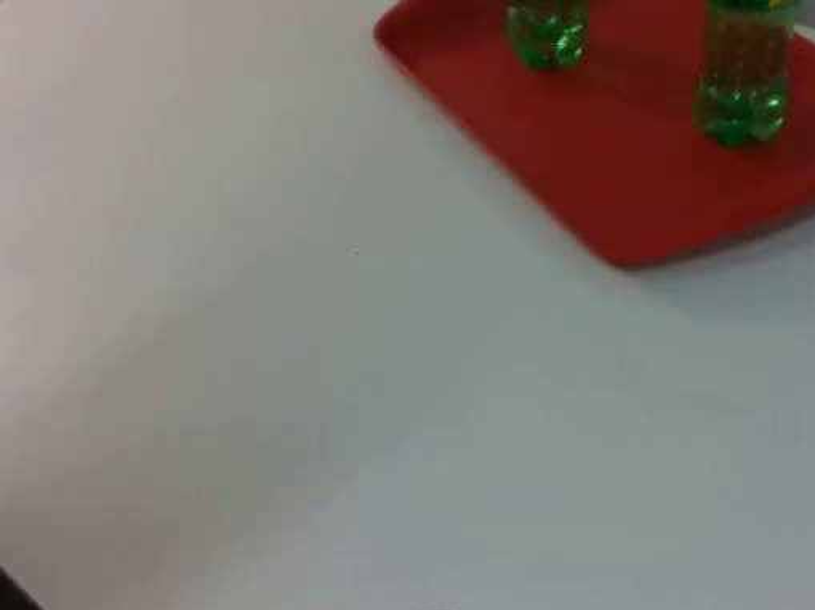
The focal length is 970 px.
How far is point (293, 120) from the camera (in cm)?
71.7
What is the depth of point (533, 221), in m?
0.626
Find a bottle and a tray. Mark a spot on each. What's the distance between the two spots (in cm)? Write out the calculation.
Bottle: pixel (745, 80), depth ≈ 62.6 cm
Tray: pixel (596, 136), depth ≈ 67.5 cm
Difference across the image ≈ 9.3 cm
Depth difference = 67.5 - 62.6 = 4.9 cm
Total distance = sqrt(difference across the image^2 + depth difference^2) = sqrt(9.3^2 + 4.9^2) = 10.5 cm
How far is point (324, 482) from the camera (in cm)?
49.6
